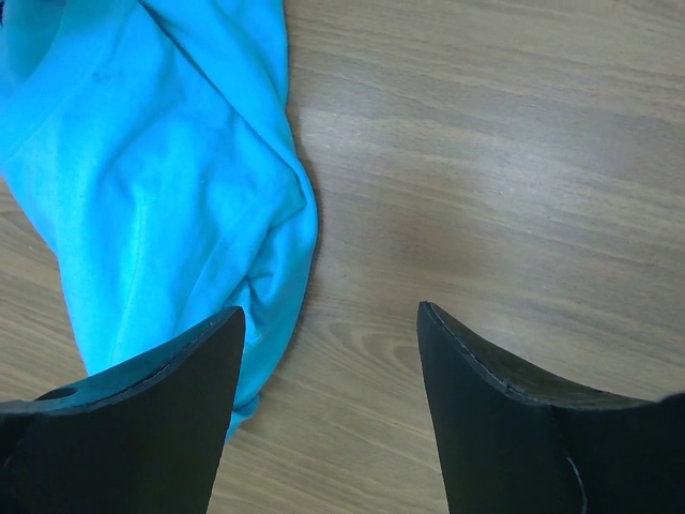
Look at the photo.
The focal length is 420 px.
Question: Is distance camera to the surface at (283, 97) smaller than 0.1m?
[A] No
[B] Yes
Answer: [A]

Question: distance from camera to the surface at (575, 393)?
[A] 0.071m
[B] 0.038m
Answer: [A]

Question: Looking at this photo, what's the depth of the surface at (10, 335)?
[A] 0.331m
[B] 0.468m
Answer: [A]

Question: What distance separates the surface at (27, 88) from the surface at (18, 383)?
[A] 0.253m
[B] 0.362m
[C] 0.123m
[D] 0.176m
Answer: [A]

Question: In three-dimensional space, how far apart are the surface at (283, 97) and the surface at (575, 393)?
[A] 0.117m
[B] 0.064m
[C] 0.212m
Answer: [C]

Question: Give the depth of the surface at (27, 88) relative to the camera.
[A] 0.203m
[B] 0.133m
[C] 0.309m
Answer: [A]

Question: Check which of the surface at (18, 383) and the surface at (591, 126) is farther from the camera.
[A] the surface at (591, 126)
[B] the surface at (18, 383)
Answer: [B]

Question: Give me the range from the camera to the surface at (467, 322).
[A] 0.240m
[B] 0.501m
Answer: [A]

